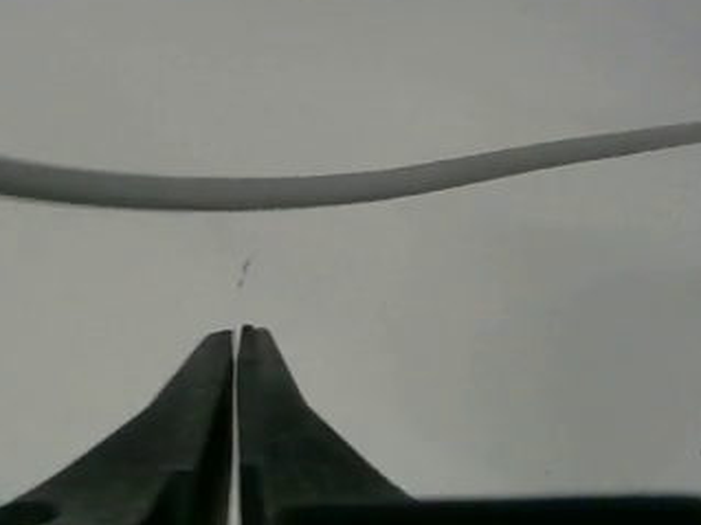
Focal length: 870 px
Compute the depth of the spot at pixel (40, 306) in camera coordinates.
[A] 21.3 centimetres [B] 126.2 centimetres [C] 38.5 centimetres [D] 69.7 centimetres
C
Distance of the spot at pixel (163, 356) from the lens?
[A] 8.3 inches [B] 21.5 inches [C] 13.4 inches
C
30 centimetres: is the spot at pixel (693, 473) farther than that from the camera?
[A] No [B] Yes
A
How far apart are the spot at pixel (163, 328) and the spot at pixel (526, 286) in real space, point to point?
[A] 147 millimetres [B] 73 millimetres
A
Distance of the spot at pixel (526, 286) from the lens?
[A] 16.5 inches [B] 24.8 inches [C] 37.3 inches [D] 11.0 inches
D
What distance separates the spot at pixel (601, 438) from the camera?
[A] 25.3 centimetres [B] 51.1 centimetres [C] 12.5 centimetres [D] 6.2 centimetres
A
